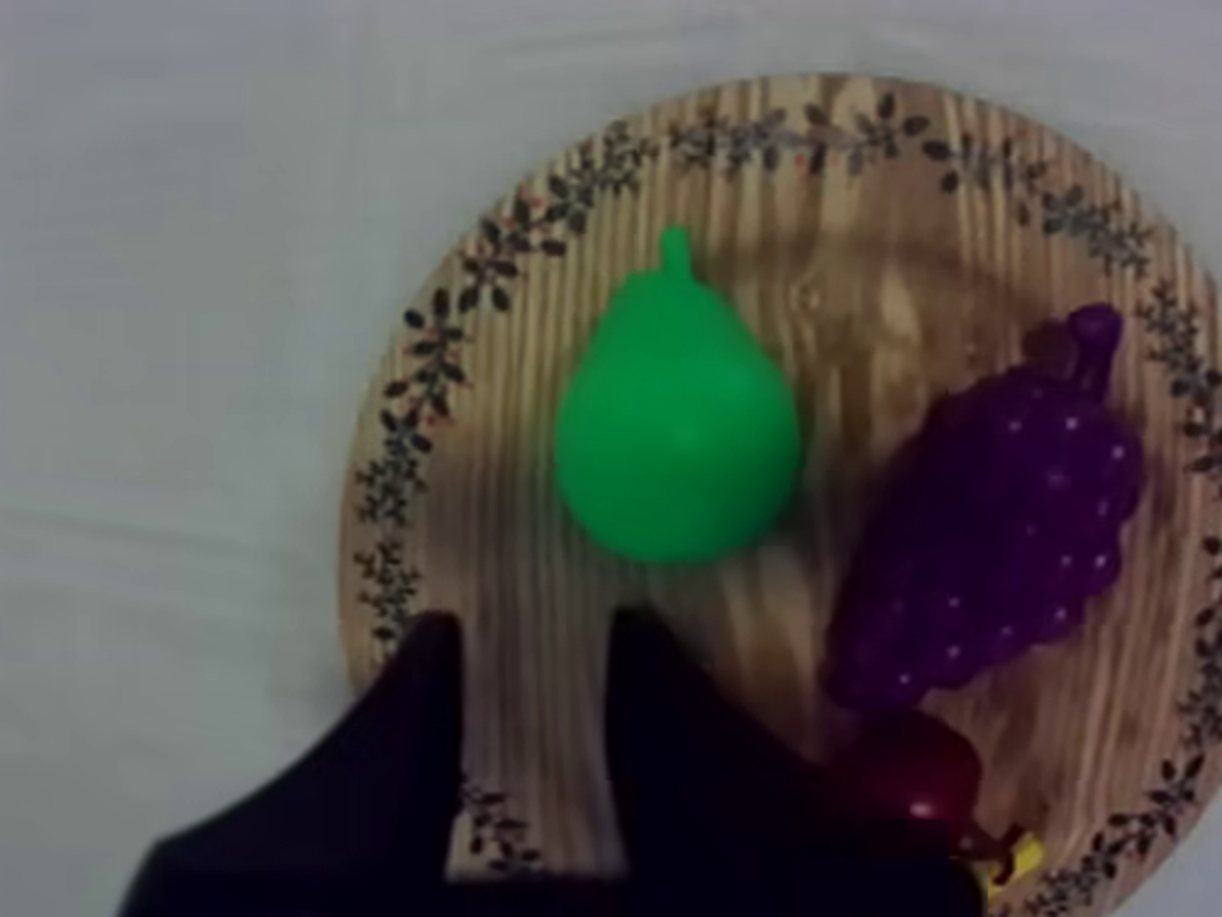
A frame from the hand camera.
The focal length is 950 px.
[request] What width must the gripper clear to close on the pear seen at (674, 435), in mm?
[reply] 69 mm.
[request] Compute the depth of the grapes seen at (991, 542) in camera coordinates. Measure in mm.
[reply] 234 mm.
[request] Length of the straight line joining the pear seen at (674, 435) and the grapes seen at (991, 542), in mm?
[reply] 94 mm.
